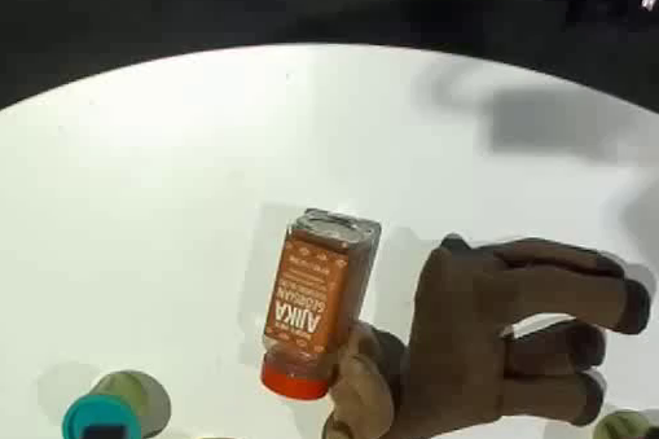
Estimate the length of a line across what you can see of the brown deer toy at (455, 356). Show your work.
True size: about 19.2 cm
Endpoints: (331, 411), (636, 278)
Apparent size = sqrt((636 - 331)^2 + (411 - 278)^2) = 333 px
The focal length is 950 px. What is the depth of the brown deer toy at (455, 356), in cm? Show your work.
Depth = focal length * true size / apparent size = 950 * 19.2 / 333 = 54.8 cm
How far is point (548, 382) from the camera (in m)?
0.563
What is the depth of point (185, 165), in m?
0.587
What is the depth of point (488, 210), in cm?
56.7
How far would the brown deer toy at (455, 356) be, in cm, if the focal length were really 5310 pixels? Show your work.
Depth = focal length * true size / apparent size = 5310 * 19.2 / 333 = 306.2 cm
